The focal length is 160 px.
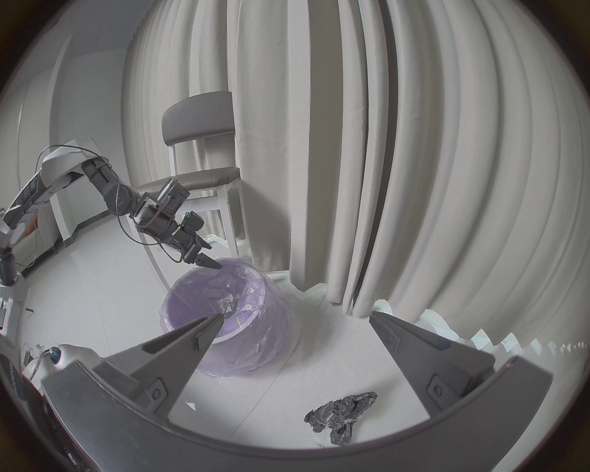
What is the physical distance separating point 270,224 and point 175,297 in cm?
38.1

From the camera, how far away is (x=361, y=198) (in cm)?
33.2

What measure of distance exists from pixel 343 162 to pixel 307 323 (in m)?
0.488

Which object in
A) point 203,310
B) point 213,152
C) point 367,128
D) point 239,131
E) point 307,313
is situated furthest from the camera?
point 213,152

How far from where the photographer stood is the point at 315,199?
421mm

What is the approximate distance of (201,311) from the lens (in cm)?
34.4

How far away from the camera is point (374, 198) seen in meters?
0.302

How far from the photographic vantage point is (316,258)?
530 millimetres

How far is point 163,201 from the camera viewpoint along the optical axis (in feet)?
0.829

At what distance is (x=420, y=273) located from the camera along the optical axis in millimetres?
355

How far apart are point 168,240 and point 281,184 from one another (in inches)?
14.30

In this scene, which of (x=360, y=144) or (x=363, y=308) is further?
(x=363, y=308)

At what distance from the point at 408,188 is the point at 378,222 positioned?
10.5 centimetres

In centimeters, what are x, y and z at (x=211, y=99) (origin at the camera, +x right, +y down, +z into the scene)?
(-36.3, -60.0, 51.1)

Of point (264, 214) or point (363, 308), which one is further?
point (264, 214)

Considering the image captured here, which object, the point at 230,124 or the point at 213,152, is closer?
the point at 230,124

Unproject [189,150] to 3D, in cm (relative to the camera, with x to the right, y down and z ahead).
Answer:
(-58.1, -47.4, 71.7)

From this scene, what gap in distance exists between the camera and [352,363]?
0.364 m

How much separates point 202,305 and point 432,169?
2.159 ft

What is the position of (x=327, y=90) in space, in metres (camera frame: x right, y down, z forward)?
(0.078, -0.341, 0.286)

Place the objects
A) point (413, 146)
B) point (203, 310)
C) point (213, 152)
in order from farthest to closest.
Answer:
point (213, 152), point (203, 310), point (413, 146)

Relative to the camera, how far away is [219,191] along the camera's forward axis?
1.307 ft

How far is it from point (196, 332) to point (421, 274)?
0.490m
